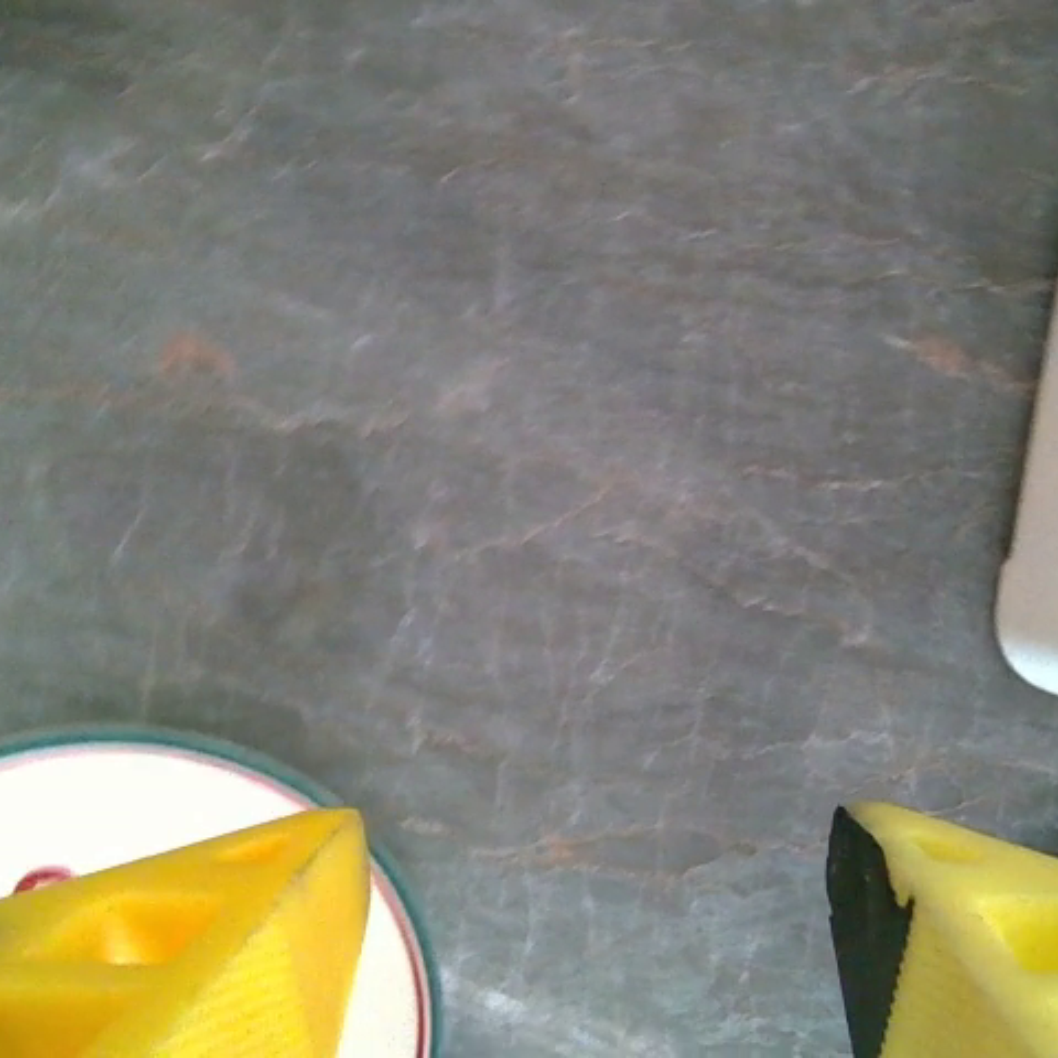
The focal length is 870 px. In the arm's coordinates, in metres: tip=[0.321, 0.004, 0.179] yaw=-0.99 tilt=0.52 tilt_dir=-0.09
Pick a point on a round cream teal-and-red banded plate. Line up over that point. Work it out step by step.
Round cream teal-and-red banded plate: pixel (9, 816)
Going straight down, the gripper lands at: (405, 625)
Error right in the image ≈ -0.102 m
Error up in the image ≈ -0.042 m
Image right, in the arm's axes = (cos(yaw), sin(yaw)) = (cos(-0.99), sin(-0.99)) = (0.549, -0.836)
Image up, in the arm's axes = (-sin(yaw), cos(yaw)) = (0.836, 0.549)
Move = error right × image right + error up × image up = -0.102 × (0.549, -0.836) + (-0.042) × (0.836, 0.549) = (-0.091, 0.062) m
Goal = tip + move = (0.321, 0.004) + (-0.091, 0.062) = (0.230, 0.066) m
Distance to move = √((-0.091)² + 0.062²) = 0.110 m
Lined up to begin with (within 0.02 m)? 0.110 ≥ 0.02, so no
